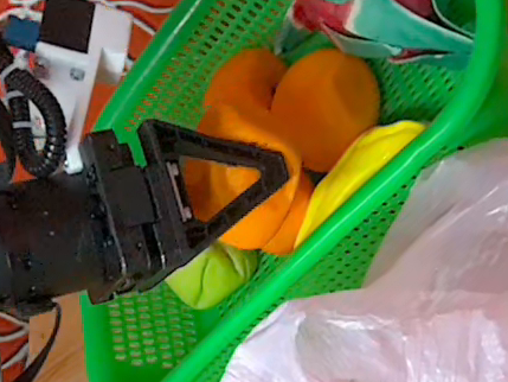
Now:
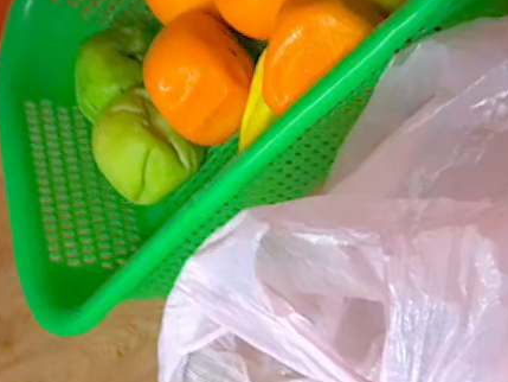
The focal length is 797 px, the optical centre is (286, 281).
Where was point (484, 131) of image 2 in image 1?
[499, 234]
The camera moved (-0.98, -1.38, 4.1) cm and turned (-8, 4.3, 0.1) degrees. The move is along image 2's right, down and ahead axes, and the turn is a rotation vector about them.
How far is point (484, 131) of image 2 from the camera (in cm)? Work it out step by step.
In image 1: (499, 234)
Lens distortion: small, but non-square pixels can throw off triangulation
Estimated depth ≈ 31.0 cm
